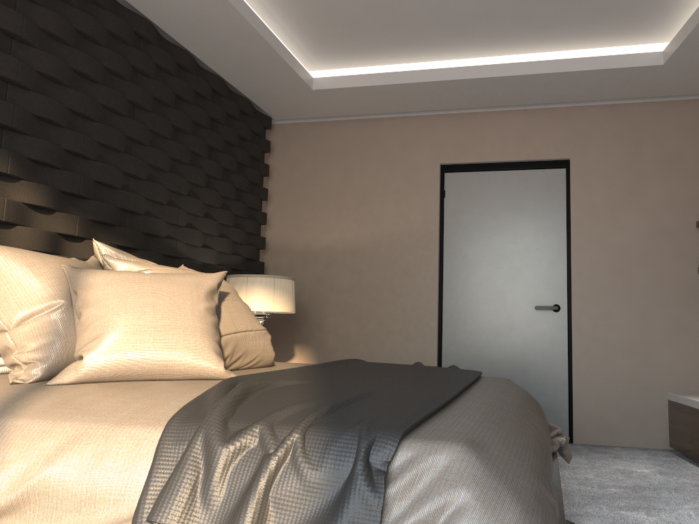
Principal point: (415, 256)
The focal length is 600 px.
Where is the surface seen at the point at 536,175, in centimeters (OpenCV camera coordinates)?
(93, -62, 462)

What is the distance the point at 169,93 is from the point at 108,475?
280 cm

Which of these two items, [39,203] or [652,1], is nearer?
[39,203]

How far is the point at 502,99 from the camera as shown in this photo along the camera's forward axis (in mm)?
4481

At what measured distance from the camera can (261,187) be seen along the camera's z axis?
15.7 feet

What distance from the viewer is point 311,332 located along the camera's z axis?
482cm

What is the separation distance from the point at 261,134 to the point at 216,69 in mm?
786

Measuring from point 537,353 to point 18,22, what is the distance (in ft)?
12.0

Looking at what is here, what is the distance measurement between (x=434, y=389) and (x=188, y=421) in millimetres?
702

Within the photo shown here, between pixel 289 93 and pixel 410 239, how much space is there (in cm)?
143

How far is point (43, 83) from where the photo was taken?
2.71 metres

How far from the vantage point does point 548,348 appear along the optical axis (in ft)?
14.6

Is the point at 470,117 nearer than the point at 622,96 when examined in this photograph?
No

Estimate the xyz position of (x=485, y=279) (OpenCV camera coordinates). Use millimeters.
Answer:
(539, 180, 4617)

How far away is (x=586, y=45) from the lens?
13.1ft

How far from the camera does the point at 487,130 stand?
4701mm

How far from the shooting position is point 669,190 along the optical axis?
435 centimetres

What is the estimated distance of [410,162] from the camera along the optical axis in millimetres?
4805

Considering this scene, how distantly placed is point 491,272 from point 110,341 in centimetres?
322

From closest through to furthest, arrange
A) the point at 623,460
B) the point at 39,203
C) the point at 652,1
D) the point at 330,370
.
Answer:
the point at 330,370
the point at 39,203
the point at 652,1
the point at 623,460

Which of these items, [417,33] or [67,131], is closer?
[67,131]

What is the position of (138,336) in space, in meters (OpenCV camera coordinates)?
(-0.83, 0.24, 1.79)

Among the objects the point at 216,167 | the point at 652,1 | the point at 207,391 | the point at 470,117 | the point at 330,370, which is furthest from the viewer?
the point at 470,117
